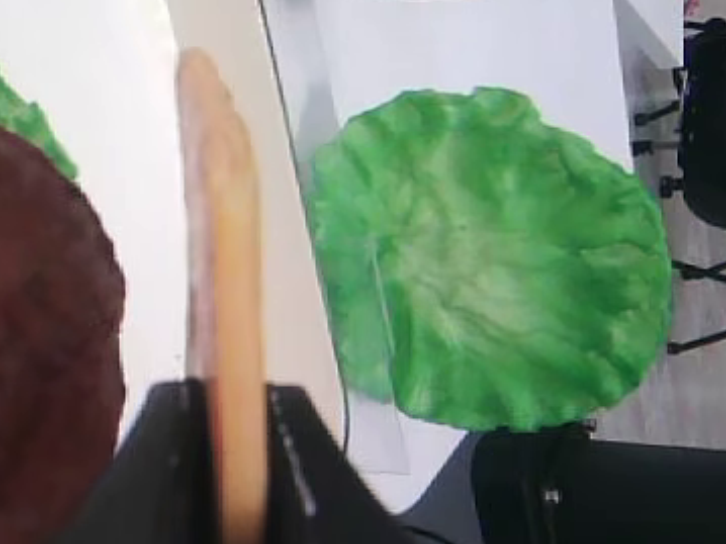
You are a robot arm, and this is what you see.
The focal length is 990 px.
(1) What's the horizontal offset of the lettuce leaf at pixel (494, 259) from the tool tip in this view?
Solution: Right 3.4 inches
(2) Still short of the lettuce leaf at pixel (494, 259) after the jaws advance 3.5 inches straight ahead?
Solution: Yep
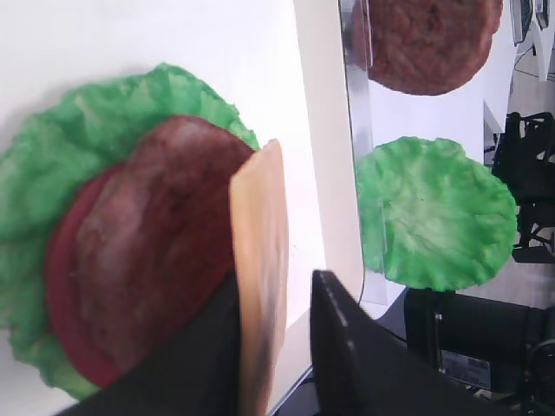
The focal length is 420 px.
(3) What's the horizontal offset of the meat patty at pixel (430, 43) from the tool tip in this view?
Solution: Right 3.7 inches
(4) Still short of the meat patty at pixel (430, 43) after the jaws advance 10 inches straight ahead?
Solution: Nope
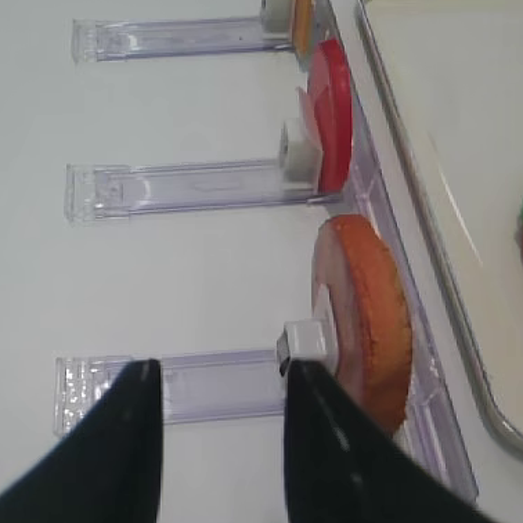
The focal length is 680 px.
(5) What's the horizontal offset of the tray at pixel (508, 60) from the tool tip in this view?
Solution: Right 7.9 inches
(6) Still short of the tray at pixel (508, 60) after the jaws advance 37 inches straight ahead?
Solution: Nope
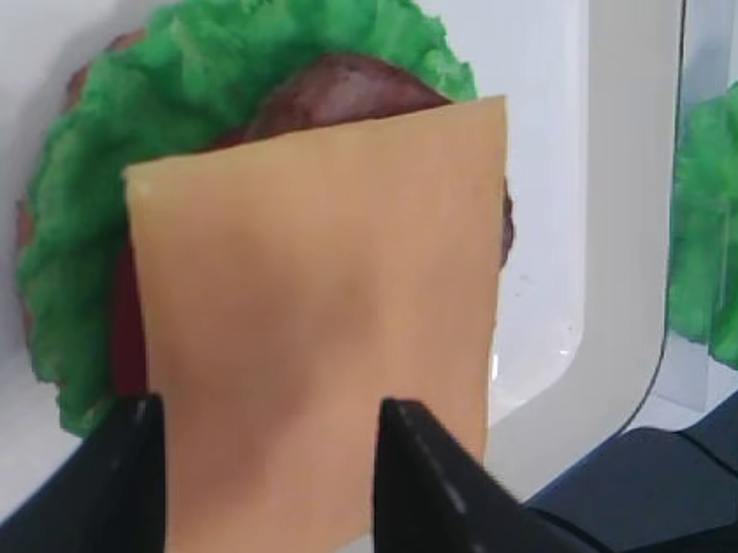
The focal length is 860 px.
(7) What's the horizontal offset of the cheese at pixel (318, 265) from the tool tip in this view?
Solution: Right 0.3 inches
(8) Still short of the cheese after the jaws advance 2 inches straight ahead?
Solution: Nope
